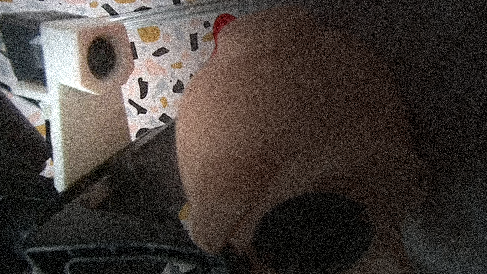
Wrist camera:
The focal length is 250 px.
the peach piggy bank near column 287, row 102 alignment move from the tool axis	0.5 cm right and 5.8 cm up
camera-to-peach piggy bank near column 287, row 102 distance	7.8 cm
